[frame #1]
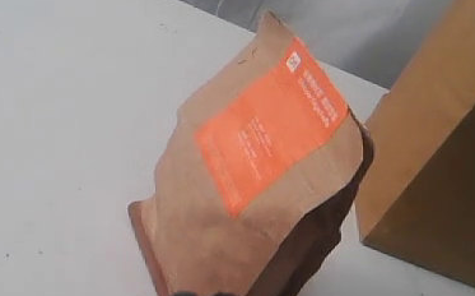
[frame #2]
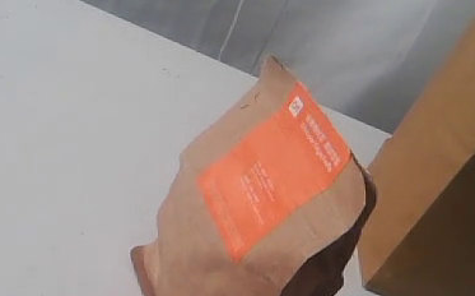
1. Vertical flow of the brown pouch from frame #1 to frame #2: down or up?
down
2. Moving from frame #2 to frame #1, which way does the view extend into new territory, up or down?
down
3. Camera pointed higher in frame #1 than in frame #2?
no
